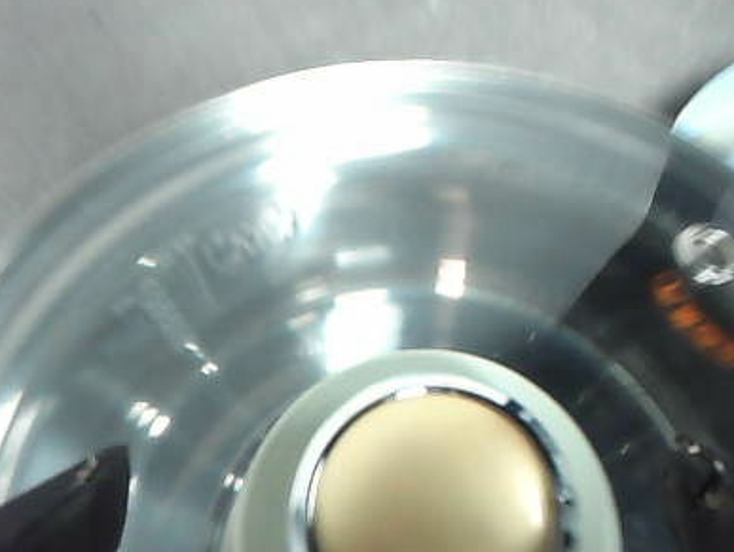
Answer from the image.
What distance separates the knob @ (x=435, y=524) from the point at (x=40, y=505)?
About 5.6 cm.
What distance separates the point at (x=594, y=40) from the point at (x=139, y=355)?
About 26.5 cm.
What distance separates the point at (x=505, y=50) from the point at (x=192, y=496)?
About 24.7 cm.
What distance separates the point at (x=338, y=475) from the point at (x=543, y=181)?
About 11.7 cm.
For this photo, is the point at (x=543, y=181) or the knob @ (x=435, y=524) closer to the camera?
The knob @ (x=435, y=524).
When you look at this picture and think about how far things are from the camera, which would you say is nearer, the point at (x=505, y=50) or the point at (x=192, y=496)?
The point at (x=192, y=496).
